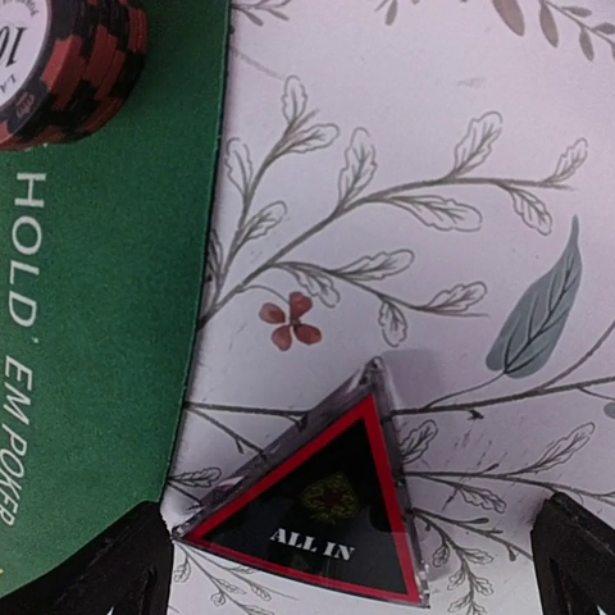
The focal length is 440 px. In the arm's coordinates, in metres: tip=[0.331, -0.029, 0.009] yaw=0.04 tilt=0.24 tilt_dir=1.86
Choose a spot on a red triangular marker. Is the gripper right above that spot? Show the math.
Red triangular marker: pixel (311, 513)
Spot straight below the gripper: (352, 528)
Offset right in the image ≈ -0.008 m
Offset up in the image ≈ 0.010 m
Image right, in the arm's axes = (cos(yaw), sin(yaw)) = (cos(0.04), sin(0.04)) = (0.999, 0.040)
Image up, in the arm's axes = (-sin(yaw), cos(yaw)) = (-0.040, 0.999)
Move = offset right × image right + offset up × image up = -0.008 × (0.999, 0.040) + 0.010 × (-0.040, 0.999) = (-0.008, 0.010) m
Goal = tip + move = (0.331, -0.029) + (-0.008, 0.010) = (0.323, -0.019) m
Distance to move = √((-0.008)² + 0.010²) = 0.013 m
Lined up (within 0.02 m)? 0.013 < 0.02, so yes
